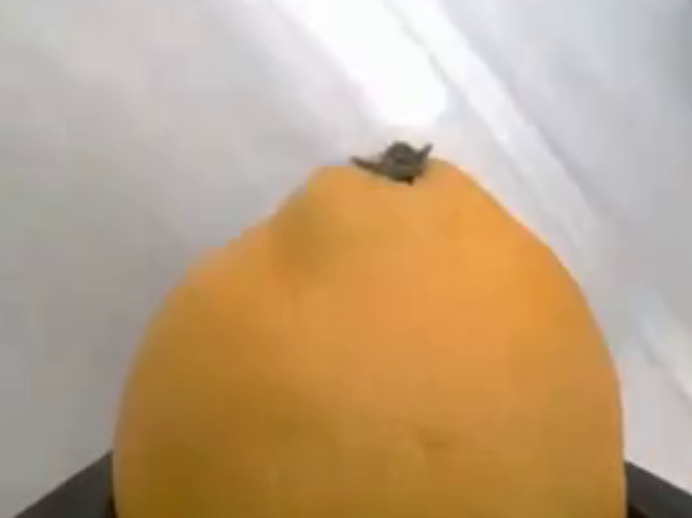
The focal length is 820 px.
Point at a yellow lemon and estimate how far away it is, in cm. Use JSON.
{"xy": [373, 489], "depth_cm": 7.2}
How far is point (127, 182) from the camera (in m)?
0.167
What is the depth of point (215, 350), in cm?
8.0
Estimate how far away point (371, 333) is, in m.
0.076
